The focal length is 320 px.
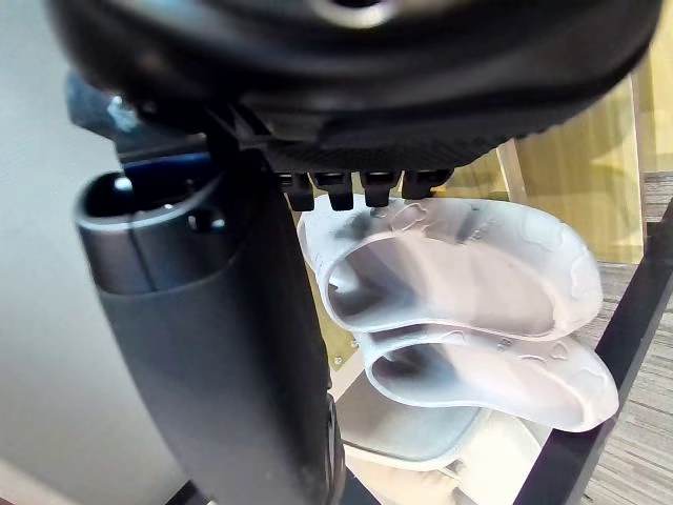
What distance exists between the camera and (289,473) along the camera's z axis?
6.8 cm

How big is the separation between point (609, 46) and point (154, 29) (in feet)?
0.197

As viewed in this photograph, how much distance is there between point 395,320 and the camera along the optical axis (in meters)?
0.167

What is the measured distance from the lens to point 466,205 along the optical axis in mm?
131

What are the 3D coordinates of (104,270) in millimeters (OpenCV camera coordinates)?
(-35, 2, 46)

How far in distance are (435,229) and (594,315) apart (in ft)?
0.229

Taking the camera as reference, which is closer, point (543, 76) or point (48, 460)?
point (543, 76)

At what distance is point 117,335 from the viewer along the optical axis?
0.051 meters

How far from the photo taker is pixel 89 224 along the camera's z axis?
1.73 inches

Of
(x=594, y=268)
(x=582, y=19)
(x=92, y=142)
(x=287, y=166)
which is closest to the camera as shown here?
(x=582, y=19)

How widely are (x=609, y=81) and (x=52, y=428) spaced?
0.348 metres

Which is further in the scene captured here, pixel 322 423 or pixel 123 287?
pixel 322 423

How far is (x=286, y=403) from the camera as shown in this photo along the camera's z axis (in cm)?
6.1

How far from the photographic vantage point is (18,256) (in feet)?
0.674

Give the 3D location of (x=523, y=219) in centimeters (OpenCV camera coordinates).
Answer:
(6.6, -1.5, 11.5)

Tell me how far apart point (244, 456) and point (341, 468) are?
0.154 feet

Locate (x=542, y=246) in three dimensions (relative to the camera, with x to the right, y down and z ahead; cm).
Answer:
(7.3, -0.4, 11.5)

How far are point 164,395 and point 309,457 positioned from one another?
0.115ft

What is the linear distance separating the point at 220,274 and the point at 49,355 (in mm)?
272

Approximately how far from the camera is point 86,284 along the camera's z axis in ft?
0.774

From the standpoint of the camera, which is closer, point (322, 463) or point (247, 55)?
point (247, 55)

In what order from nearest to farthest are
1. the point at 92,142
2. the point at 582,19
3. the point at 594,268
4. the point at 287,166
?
the point at 582,19 → the point at 287,166 → the point at 594,268 → the point at 92,142

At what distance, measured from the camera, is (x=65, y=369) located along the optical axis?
0.231 meters
